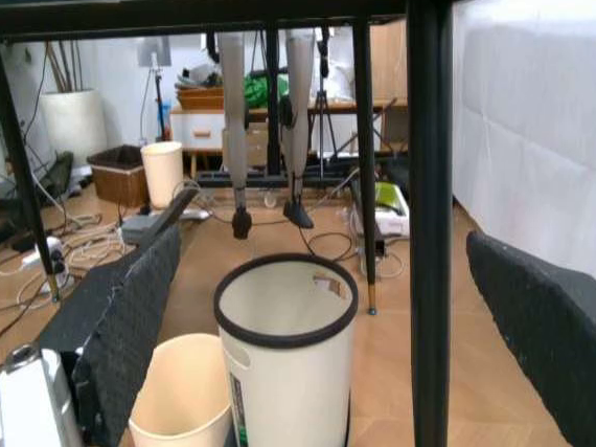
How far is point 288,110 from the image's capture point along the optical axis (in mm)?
1277

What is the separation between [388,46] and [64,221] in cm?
217.0

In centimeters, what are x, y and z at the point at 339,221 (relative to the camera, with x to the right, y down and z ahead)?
(23.2, -0.8, 189.9)

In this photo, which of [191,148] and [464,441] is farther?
[191,148]

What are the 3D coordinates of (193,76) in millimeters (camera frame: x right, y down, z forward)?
(-734, -777, 2401)

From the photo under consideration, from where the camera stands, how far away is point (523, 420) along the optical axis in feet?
2.873

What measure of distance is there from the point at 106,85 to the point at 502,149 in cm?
284.7

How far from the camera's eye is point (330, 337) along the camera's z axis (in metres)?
0.449

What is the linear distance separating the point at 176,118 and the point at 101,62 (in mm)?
867

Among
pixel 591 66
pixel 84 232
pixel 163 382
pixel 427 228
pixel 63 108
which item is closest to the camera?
pixel 427 228

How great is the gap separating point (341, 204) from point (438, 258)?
1710mm

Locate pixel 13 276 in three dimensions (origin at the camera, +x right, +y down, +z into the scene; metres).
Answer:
(-1.282, 0.180, 1.475)

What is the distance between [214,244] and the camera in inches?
67.94

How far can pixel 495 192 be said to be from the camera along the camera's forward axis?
1.480 metres

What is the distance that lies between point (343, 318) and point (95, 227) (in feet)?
6.171

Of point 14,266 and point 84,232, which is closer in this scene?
point 14,266

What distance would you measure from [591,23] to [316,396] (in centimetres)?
109.4

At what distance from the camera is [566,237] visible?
1050mm

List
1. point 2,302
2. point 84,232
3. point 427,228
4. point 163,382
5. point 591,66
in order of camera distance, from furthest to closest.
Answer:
point 84,232 → point 2,302 → point 591,66 → point 163,382 → point 427,228

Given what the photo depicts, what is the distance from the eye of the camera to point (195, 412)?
29.48 inches

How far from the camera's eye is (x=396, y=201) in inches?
74.79

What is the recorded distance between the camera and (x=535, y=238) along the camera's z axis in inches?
47.10

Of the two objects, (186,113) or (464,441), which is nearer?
(464,441)
